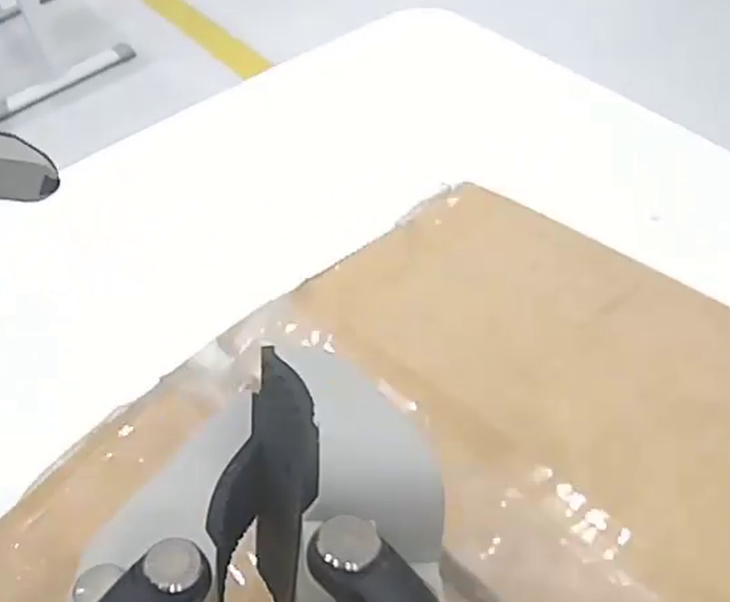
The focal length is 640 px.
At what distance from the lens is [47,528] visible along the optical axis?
157 millimetres

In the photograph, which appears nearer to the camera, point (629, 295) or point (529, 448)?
point (529, 448)

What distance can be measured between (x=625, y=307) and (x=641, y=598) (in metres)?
0.09

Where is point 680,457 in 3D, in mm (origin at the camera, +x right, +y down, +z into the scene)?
(77, 39, 164)

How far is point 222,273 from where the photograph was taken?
46.4cm

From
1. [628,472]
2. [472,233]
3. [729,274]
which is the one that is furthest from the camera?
[729,274]

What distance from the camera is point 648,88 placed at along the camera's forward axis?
1.64 metres

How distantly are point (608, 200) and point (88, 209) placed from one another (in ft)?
1.33

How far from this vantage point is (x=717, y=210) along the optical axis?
0.47m

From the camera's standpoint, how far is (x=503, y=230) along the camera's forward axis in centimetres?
22.6

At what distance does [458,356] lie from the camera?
0.616 ft

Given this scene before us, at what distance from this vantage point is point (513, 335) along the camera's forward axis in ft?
0.63

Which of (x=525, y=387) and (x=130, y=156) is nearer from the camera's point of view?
(x=525, y=387)

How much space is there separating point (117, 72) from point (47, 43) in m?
0.26

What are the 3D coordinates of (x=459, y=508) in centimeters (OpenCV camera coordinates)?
(2.2, 5.1, 15.4)

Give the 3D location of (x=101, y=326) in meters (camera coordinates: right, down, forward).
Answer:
(-0.194, 0.019, 0.439)

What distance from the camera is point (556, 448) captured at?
6.55 inches

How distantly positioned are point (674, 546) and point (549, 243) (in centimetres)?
10.4

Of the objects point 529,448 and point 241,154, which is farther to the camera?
point 241,154

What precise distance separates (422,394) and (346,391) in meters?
0.07

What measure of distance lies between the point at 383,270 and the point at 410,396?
0.05 metres

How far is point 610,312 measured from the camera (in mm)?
198

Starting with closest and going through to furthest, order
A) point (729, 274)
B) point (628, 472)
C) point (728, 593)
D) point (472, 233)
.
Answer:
point (728, 593)
point (628, 472)
point (472, 233)
point (729, 274)
